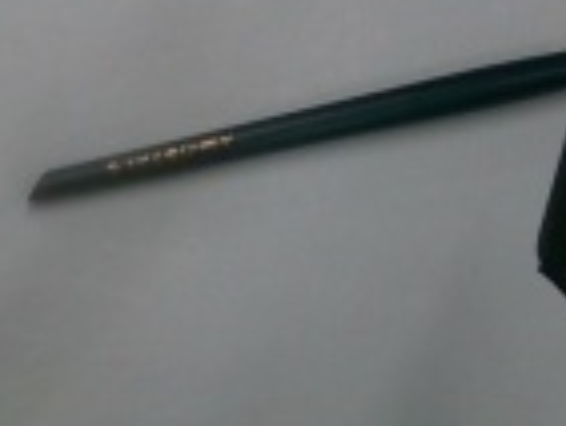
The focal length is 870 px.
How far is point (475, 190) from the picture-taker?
0.180 m

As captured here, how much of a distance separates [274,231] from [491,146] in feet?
0.152

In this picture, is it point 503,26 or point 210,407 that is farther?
point 503,26

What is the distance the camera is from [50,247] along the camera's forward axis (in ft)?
0.508

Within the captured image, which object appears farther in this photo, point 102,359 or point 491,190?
point 491,190

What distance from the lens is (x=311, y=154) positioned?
0.172 metres

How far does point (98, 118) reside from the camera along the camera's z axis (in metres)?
0.161

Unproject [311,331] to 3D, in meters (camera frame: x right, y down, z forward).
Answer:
(0.004, 0.021, 0.166)

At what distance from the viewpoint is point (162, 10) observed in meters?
0.169

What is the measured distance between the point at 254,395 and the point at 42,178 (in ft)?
0.180

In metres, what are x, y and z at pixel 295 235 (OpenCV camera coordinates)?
(0.001, 0.004, 0.168)

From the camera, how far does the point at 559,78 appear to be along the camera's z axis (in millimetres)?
183

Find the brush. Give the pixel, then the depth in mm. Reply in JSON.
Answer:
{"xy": [339, 114], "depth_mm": 173}

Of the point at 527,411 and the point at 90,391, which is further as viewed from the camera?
the point at 527,411

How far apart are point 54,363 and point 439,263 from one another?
0.243ft

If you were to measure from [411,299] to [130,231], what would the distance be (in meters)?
0.053

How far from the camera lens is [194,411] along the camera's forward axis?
0.516ft

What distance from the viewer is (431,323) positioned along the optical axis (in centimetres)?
17.2
